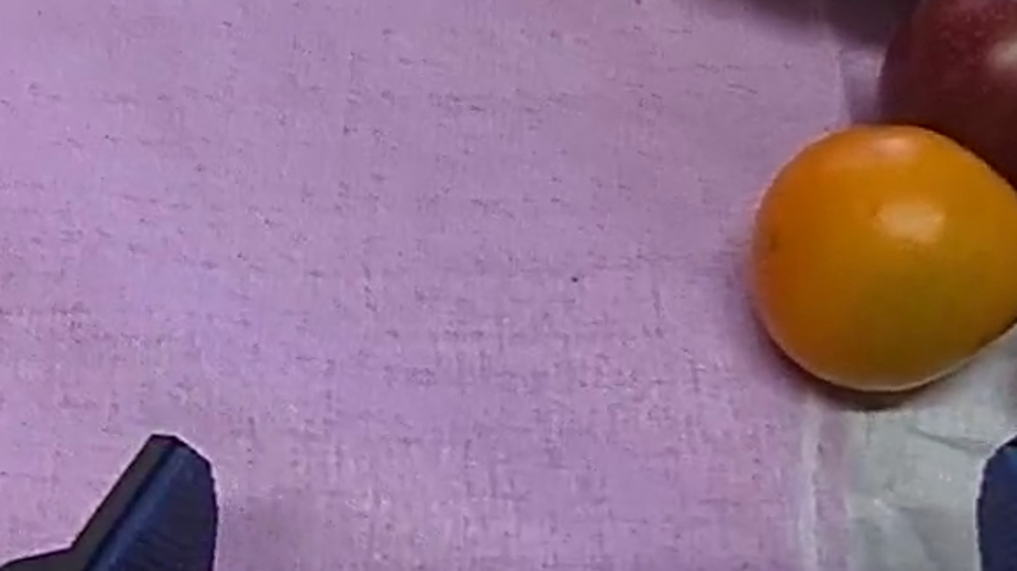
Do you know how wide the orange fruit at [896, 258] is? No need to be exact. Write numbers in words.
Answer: four centimetres
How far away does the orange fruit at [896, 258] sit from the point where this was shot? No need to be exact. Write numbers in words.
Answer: fourteen centimetres
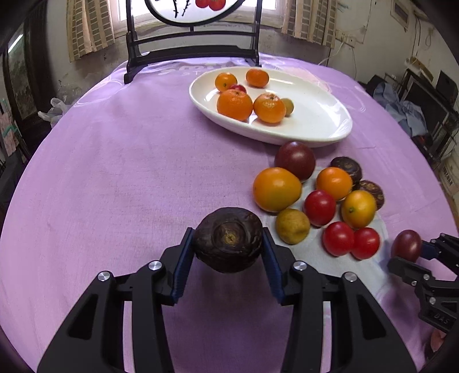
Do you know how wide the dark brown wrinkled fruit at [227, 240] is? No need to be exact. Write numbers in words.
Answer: four centimetres
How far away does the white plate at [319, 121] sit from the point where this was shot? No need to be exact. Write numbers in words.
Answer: twenty-four centimetres
